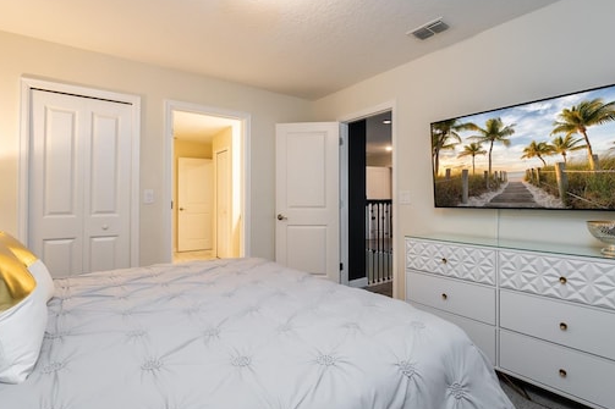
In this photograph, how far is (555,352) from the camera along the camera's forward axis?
6.20 feet

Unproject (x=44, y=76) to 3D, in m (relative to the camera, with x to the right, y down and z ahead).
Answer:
(-2.28, -1.12, 2.89)

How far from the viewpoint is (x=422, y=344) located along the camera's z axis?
1.13 m

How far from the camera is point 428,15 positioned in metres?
2.38

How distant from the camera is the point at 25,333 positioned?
38.2 inches

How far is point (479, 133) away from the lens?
2554 mm

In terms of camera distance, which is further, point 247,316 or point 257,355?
point 247,316

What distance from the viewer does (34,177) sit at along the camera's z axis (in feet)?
9.45

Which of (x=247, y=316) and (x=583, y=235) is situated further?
(x=583, y=235)

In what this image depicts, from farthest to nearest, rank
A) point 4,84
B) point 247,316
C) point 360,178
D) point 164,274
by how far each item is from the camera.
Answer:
point 360,178 > point 4,84 > point 164,274 > point 247,316

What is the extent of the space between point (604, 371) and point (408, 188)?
6.40 feet

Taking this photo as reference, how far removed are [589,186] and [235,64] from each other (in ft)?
10.2

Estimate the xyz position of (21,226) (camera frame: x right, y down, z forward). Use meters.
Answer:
(-2.37, 0.18, 2.80)

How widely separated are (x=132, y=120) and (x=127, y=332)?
2.68 m

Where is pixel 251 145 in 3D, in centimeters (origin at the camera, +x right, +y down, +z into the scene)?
(-68, -72, 401)

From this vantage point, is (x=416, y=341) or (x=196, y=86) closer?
(x=416, y=341)

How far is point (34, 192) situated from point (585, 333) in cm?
410

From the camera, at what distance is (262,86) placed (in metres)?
3.94

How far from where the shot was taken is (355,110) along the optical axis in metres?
3.88

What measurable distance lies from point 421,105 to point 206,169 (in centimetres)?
522

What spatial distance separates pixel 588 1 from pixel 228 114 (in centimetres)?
329

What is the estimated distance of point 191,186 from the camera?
7.05 meters

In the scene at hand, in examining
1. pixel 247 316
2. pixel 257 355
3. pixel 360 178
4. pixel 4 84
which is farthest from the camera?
pixel 360 178
